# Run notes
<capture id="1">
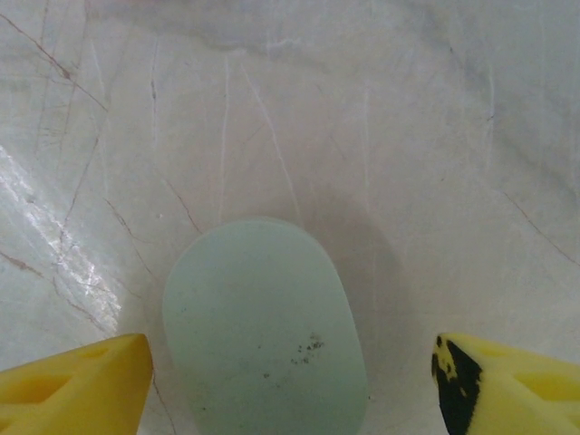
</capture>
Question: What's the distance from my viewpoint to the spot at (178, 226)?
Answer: 98 millimetres

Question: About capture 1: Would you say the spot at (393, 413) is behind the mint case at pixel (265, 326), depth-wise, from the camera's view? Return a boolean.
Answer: True

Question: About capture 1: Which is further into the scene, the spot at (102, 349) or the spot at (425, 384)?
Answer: The spot at (425, 384)

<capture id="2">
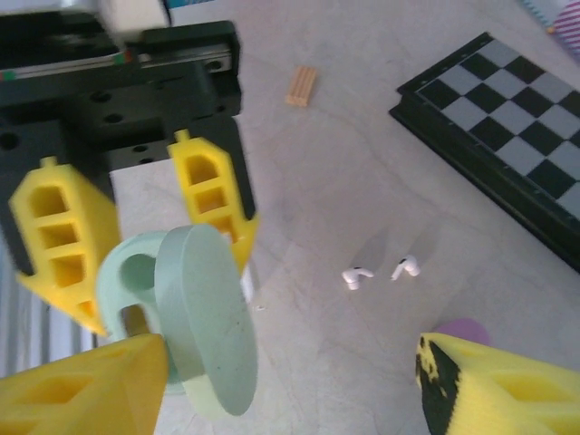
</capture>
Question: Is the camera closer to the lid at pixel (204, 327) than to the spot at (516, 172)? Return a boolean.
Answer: True

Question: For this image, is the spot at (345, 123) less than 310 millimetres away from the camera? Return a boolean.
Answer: False

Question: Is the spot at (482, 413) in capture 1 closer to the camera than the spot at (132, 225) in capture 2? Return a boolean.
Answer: True

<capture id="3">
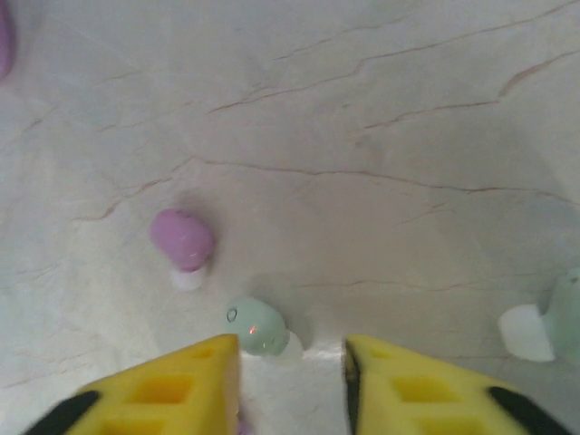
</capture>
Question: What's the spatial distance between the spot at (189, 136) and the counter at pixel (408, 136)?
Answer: 70 millimetres

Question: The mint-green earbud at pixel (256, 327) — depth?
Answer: 105 millimetres

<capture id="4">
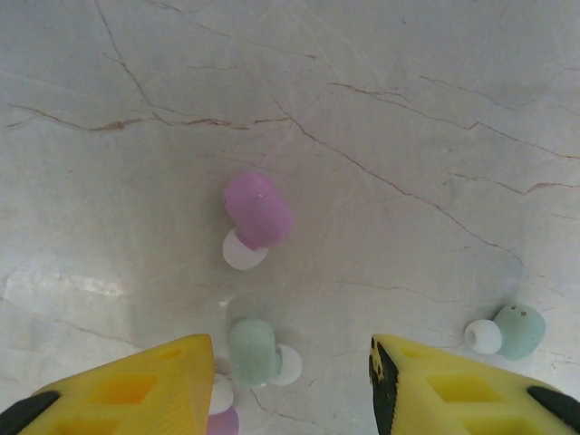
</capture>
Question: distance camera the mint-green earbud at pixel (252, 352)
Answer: 114 millimetres

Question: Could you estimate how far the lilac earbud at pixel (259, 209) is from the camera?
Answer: 92 millimetres

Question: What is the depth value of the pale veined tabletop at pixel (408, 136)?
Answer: 110 millimetres

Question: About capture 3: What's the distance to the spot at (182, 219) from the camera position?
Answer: 115 millimetres

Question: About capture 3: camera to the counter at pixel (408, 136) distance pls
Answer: 92 millimetres

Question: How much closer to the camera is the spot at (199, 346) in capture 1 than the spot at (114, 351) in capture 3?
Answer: 70 millimetres

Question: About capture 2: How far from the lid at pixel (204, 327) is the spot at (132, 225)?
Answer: 351 millimetres

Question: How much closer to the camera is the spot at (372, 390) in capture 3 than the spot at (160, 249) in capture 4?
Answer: 35 millimetres

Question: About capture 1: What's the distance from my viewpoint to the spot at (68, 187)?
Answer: 97 millimetres

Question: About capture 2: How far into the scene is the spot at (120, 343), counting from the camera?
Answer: 84 millimetres

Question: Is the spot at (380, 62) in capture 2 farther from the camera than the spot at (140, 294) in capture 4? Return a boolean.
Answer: True

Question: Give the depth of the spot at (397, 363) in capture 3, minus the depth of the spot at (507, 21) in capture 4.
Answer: -34 millimetres

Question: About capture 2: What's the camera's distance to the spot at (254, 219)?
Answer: 133 millimetres

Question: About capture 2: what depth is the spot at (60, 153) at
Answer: 114 millimetres

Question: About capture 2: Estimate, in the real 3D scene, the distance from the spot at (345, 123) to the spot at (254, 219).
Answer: 373 millimetres

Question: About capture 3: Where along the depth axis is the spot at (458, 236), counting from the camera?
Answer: 90 millimetres

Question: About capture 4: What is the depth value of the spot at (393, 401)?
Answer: 73 millimetres

